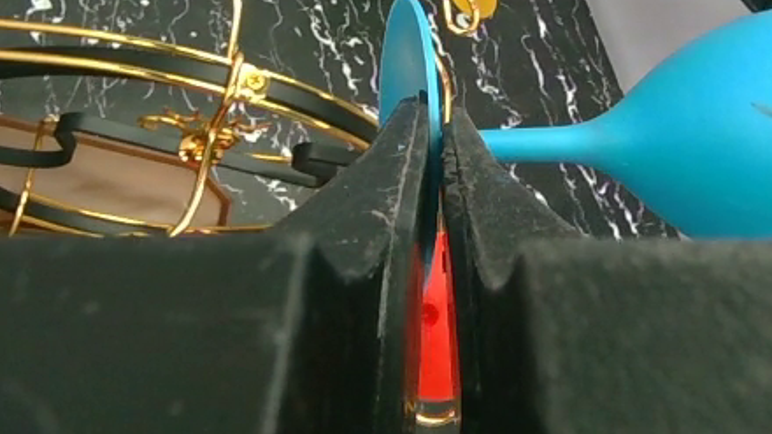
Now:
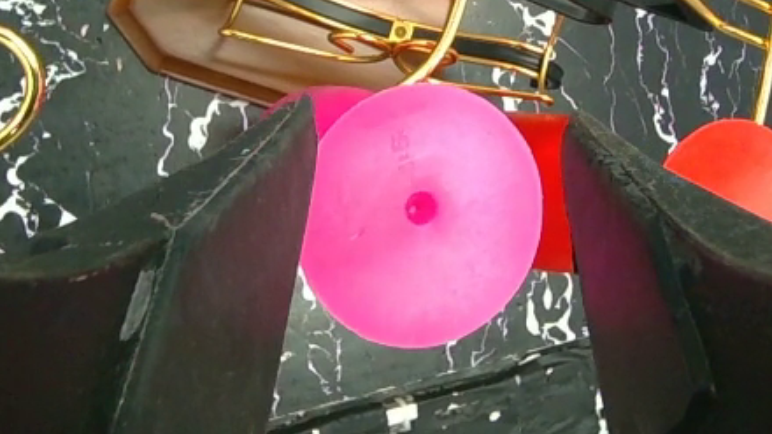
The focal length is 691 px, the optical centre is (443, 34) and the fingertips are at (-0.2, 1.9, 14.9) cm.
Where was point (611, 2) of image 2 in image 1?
[333, 167]
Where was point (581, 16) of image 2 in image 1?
[313, 183]
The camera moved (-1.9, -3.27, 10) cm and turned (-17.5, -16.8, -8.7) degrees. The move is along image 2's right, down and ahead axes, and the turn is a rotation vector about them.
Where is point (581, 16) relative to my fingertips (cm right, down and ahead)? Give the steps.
In image 1: (313, 183)
Lens distortion: small
Without the rotation = (313, 183) rotated by (17.5, 16.8, 8.7) degrees = (514, -37)
Disparity in x = 514 − 581 = -67 px
Pixels from centre = 514 − 443 = 71 px
Depth = (focal length × move right − pixels from centre × move ahead) ÷ disparity = (691 × (-1.9) − 71 × 10) ÷ (-67) = (-1312.9 − 710) ÷ (-67) = -2022.9 ÷ (-67) = 30.2 cm
Right of the camera = (x − centre x) × depth ÷ focal length = (581 − 443) × 30.2 ÷ 691 = 6.0 cm
Down from the camera = (y − centre y) × depth ÷ focal length = (16 − 34) × 30.2 ÷ 691 = -0.8 cm
Offset = (right, down, depth) − fingertips = (6.0, -0.8, 30.2) − (-0.2, 1.9, 14.9) = (6.2, -2.7, 15.3) cm
Between the fingers? no
